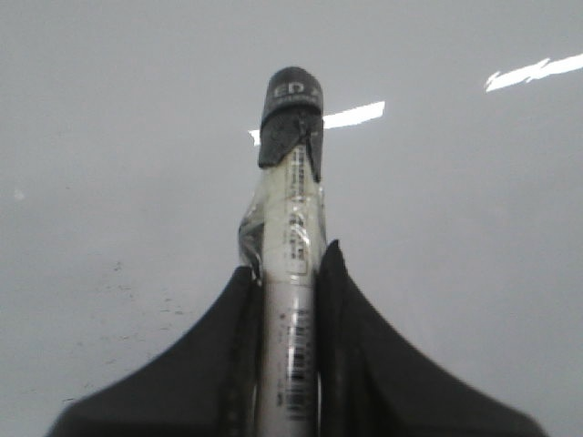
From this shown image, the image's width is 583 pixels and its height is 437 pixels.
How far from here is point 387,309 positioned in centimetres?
33.9

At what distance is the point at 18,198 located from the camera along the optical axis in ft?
0.962

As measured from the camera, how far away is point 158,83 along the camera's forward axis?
300 millimetres

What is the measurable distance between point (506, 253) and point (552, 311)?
0.059 metres

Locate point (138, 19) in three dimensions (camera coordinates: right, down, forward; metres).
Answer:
(-0.100, -0.116, 0.293)

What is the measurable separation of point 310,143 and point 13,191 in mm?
245

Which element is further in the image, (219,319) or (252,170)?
(252,170)

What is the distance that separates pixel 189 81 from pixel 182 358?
0.255 meters

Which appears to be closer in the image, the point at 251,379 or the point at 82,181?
the point at 251,379

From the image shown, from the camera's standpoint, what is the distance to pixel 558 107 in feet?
1.161

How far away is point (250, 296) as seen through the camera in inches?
4.20

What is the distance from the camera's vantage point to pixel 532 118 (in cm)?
35.2

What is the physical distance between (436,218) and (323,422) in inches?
10.44

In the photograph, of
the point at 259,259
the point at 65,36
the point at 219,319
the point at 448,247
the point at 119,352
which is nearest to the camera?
the point at 219,319

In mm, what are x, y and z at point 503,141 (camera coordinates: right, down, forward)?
(164, -44, 349)

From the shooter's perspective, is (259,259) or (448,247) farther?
(448,247)

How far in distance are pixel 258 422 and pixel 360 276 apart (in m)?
0.241

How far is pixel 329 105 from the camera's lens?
0.319m

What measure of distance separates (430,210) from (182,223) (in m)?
0.183

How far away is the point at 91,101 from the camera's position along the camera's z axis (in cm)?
29.4

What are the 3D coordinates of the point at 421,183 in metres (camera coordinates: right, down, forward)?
(0.097, -0.011, 0.336)

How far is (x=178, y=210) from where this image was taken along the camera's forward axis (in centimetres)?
31.0

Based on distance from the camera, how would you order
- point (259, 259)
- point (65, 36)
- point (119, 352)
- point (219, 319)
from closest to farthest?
point (219, 319)
point (259, 259)
point (65, 36)
point (119, 352)
